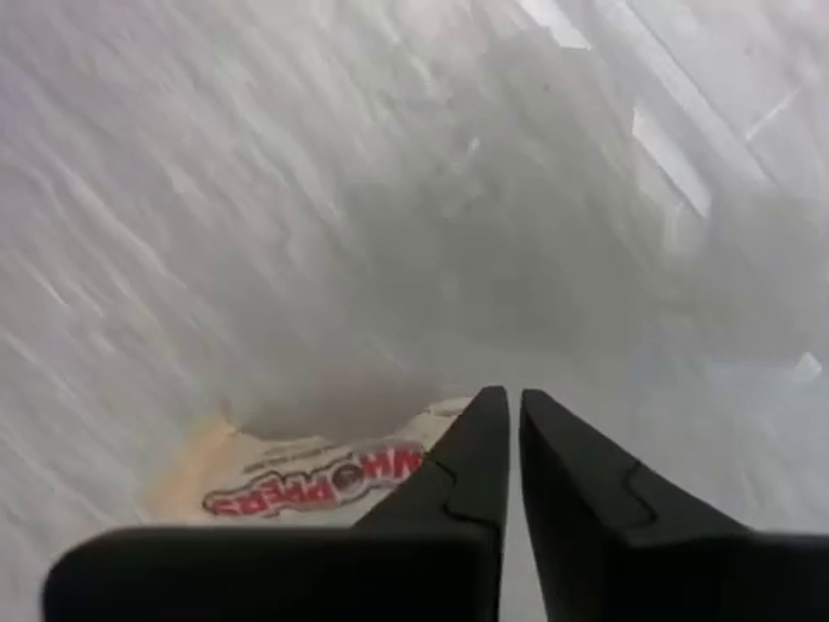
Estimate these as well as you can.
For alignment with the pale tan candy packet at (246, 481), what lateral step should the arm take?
Left by 6.6 centimetres
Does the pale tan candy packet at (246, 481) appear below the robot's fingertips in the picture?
Yes
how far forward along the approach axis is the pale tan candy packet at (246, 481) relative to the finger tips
2.2 centimetres
